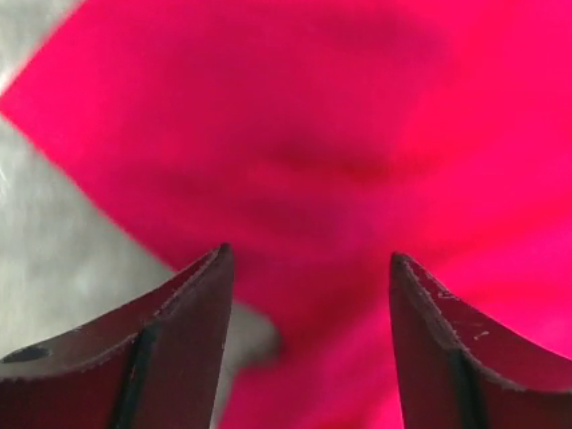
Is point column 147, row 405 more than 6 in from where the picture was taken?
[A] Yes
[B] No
B
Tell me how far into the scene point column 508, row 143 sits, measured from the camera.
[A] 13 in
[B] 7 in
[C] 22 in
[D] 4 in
B
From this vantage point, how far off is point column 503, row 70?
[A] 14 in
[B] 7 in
B
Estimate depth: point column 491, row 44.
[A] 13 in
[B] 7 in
B
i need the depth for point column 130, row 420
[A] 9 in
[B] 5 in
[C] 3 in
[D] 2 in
C
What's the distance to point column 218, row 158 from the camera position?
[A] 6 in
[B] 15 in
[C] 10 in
A
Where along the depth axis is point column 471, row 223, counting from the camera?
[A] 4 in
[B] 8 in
B
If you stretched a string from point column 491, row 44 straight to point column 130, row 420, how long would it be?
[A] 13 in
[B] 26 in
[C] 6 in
C
